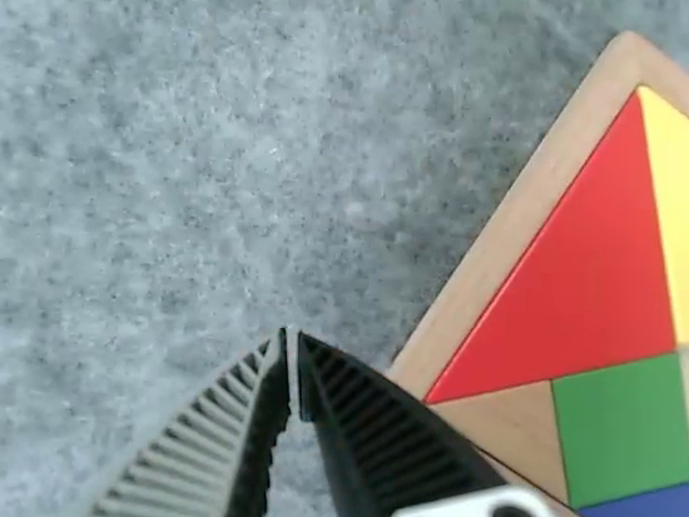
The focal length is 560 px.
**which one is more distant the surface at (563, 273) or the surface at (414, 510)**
surface at (563, 273)

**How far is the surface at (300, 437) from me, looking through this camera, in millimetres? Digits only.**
149

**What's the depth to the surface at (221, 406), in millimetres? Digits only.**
105

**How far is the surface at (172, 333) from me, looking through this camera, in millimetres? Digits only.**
148

